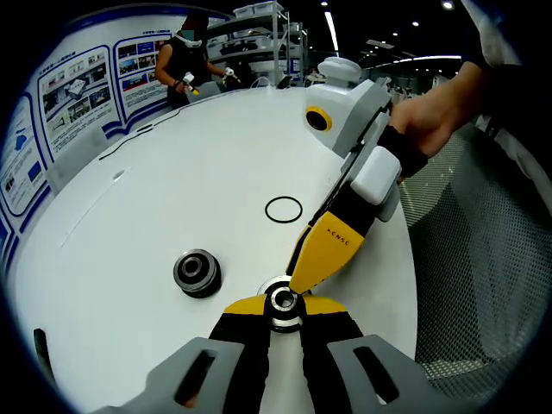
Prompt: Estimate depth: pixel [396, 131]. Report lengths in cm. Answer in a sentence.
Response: The camera sees pixel [396, 131] at a depth of 10.6 cm.

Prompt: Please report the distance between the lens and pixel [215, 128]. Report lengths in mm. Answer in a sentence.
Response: Pixel [215, 128] lies at roughly 467 mm from the camera.

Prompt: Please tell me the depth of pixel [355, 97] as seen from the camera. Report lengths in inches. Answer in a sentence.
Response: Pixel [355, 97] sits 4.3 in from the camera.

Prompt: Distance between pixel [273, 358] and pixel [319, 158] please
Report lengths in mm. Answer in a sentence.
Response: The Euclidean distance from pixel [273, 358] to pixel [319, 158] measures 294 mm.

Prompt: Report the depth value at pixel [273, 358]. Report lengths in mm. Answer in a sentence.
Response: The distance between the lens and pixel [273, 358] is 101 mm.

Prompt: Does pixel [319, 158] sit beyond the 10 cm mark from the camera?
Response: yes

